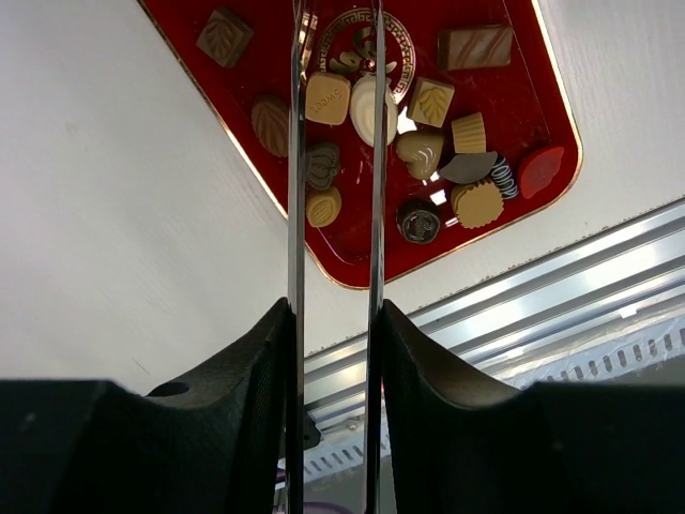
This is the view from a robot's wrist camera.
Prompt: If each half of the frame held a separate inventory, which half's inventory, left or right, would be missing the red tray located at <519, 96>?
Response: left

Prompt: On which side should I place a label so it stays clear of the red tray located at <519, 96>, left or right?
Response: left

